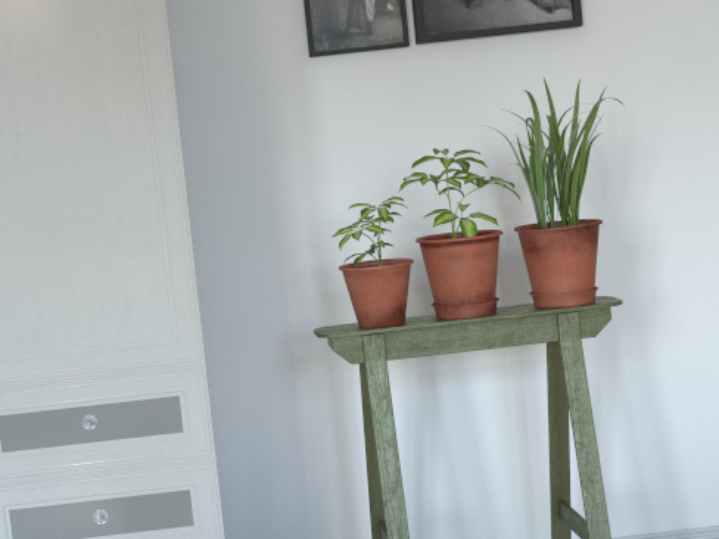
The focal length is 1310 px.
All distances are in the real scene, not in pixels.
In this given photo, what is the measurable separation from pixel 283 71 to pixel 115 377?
1.06 metres

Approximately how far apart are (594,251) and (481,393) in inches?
26.0

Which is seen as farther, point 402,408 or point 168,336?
point 402,408

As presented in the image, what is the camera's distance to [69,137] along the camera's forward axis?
2.49 m

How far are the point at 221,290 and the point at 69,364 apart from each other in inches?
32.0

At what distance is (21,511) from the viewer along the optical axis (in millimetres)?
2535

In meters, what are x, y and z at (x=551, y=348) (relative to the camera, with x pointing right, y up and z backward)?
(0.43, -0.18, -3.00)

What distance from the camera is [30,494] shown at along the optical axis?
2.53 m

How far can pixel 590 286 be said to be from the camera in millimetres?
2888

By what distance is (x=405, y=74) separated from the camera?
3.31 metres

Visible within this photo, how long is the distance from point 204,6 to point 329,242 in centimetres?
67

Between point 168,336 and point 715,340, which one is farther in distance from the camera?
point 715,340

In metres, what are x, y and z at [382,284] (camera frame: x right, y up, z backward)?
(0.05, -0.03, -2.81)

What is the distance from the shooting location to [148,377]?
2543mm

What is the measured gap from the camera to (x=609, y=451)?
3.46 metres

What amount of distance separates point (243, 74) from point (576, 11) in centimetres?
84

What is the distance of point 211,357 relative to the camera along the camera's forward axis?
3.30 m

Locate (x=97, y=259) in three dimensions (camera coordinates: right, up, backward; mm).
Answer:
(-510, 19, -2515)

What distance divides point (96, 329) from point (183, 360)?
18 centimetres

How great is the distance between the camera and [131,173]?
2.51 metres

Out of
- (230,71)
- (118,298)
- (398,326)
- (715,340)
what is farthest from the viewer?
(715,340)

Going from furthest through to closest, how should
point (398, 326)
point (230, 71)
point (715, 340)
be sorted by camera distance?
point (715, 340), point (230, 71), point (398, 326)
